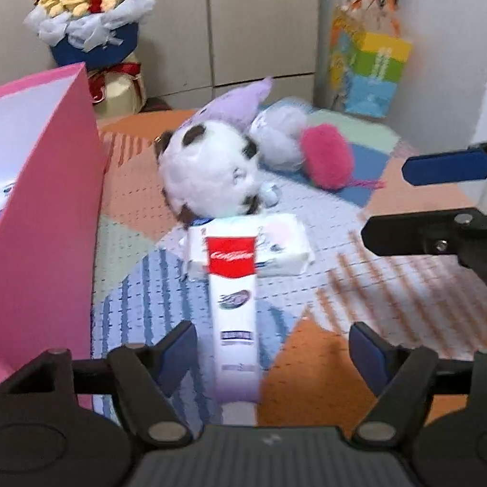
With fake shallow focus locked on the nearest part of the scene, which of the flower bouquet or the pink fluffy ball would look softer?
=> the flower bouquet
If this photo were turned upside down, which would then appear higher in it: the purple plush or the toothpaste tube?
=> the toothpaste tube
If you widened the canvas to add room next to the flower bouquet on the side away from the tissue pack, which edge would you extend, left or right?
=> left
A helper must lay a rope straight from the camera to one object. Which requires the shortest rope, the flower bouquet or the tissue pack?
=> the tissue pack
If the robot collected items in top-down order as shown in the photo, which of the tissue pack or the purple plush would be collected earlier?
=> the purple plush
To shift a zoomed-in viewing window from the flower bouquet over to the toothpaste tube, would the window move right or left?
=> right
